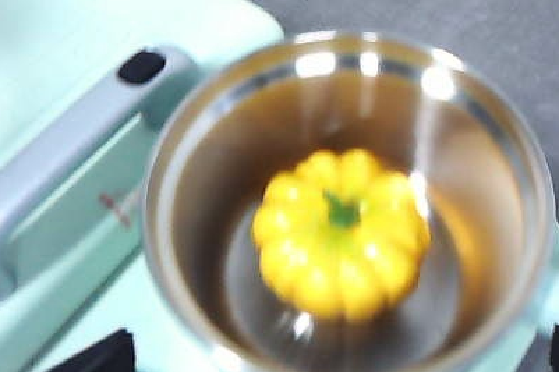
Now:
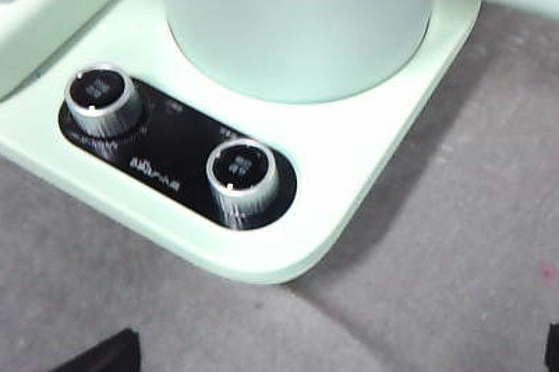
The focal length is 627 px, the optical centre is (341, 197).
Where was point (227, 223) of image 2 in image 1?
out of view
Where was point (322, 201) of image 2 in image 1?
out of view
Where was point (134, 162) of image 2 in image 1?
out of view
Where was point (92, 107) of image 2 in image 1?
out of view
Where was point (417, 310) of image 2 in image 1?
out of view
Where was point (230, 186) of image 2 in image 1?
out of view
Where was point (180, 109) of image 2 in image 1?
out of view
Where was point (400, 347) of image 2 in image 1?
out of view
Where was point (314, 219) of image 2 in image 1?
out of view
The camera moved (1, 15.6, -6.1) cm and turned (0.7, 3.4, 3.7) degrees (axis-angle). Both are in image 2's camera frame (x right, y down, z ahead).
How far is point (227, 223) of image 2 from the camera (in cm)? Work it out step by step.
Match in image 1: out of view, so can't triangulate
Depth ≈ 30.1 cm
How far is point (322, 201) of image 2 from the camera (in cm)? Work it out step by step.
Match in image 1: out of view, so can't triangulate
Depth ≈ 31.2 cm
